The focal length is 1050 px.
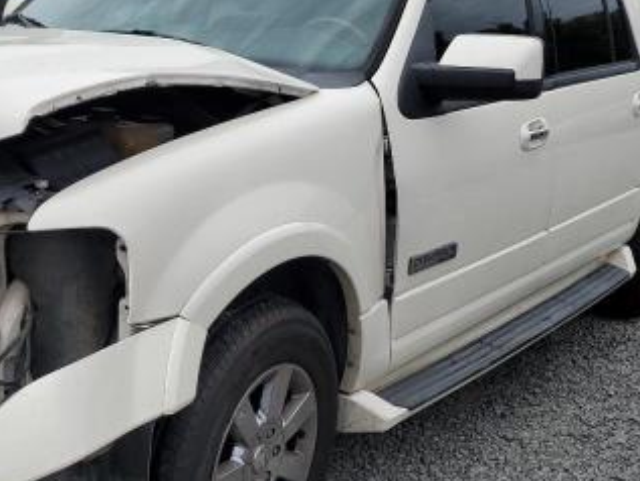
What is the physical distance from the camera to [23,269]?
7.44ft

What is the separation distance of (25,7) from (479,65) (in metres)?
1.78

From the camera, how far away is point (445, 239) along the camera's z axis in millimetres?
3462

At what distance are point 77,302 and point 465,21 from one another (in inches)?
75.4

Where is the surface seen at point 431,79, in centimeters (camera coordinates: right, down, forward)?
(33, -48, 320)

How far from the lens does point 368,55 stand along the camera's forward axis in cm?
322

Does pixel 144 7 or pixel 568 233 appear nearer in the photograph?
pixel 144 7

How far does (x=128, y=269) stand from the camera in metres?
2.26

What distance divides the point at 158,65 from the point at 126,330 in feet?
2.23

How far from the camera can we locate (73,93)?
2273 mm

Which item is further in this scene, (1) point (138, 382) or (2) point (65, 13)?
(2) point (65, 13)

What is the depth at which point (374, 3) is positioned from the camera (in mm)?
3367

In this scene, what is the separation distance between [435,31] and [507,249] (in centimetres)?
89

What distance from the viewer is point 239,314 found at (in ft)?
8.76

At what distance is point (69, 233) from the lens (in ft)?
7.47

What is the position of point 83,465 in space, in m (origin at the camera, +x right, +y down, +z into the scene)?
(-0.54, 0.51, 2.35)

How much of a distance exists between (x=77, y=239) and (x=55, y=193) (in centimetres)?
12

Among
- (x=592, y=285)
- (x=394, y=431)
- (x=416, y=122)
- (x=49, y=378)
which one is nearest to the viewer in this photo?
(x=49, y=378)

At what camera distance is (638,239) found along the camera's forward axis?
5.45 metres

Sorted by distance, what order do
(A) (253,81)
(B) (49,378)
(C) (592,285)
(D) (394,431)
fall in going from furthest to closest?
(C) (592,285), (D) (394,431), (A) (253,81), (B) (49,378)

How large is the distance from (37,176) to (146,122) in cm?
45

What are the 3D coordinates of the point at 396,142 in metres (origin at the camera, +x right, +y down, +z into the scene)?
(0.22, -0.29, 3.18)

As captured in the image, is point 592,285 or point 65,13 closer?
point 65,13
